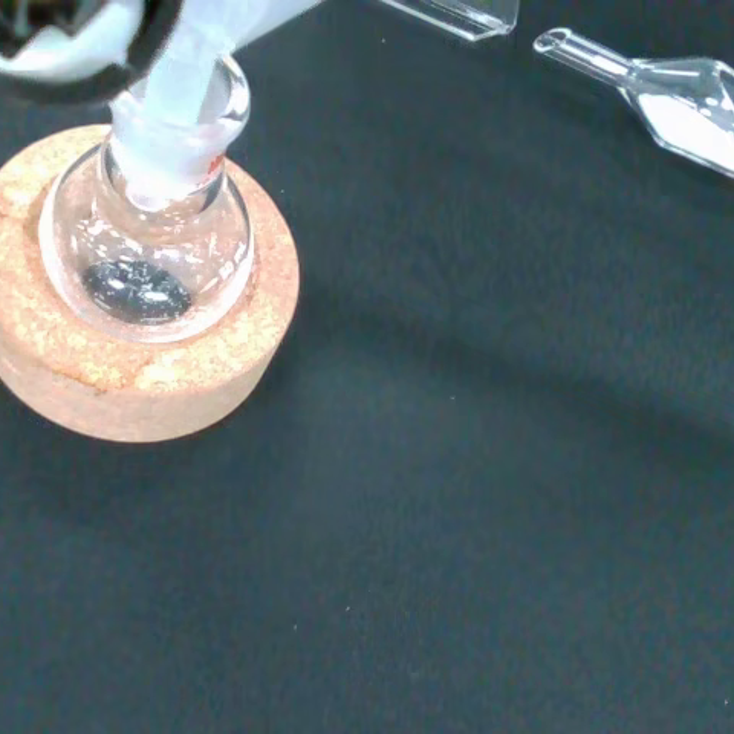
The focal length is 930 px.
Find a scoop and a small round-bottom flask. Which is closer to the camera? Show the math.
Scoop: pixel (698, 106), depth: about 36.0 cm
Small round-bottom flask: pixel (147, 243), depth: about 21.3 cm
Comparison: 21.3 < 36.0
Closer: small round-bottom flask
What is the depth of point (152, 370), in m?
0.216
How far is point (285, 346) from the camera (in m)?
0.266
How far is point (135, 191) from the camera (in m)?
0.202
